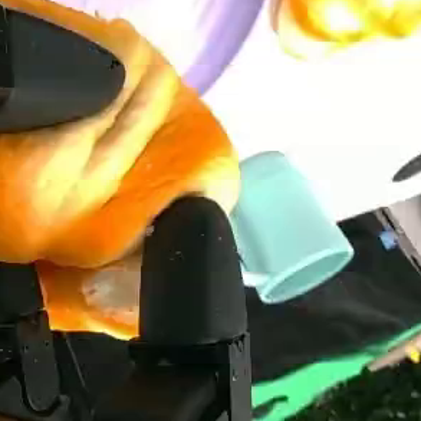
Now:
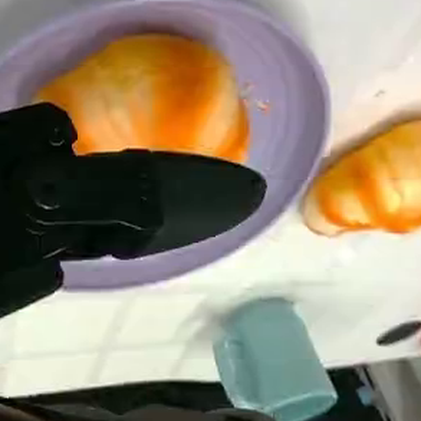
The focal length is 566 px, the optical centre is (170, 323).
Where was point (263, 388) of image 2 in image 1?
[271, 257]
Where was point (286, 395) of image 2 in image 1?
[297, 259]
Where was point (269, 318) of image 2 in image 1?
[264, 177]
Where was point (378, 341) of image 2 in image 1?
[394, 178]
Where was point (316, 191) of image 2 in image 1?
[288, 1]
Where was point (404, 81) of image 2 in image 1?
out of view
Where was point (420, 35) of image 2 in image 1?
out of view
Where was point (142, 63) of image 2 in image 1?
out of view
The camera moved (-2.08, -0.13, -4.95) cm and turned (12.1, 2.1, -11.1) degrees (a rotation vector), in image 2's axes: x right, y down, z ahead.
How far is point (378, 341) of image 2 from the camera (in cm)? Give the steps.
Match in image 1: (394, 178)
Lens distortion: small
With the camera's turn undone = (394, 178) rotated by (-12.1, -2.1, 11.1) degrees = (377, 343)
Disparity in y = 343 − 341 = 2 px, too small to triangulate
Depth by eye ≈ 66.9 cm
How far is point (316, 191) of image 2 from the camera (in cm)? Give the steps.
Match in image 1: (288, 1)
Lens distortion: too large to triangulate
Depth by eye ≈ 35.5 cm
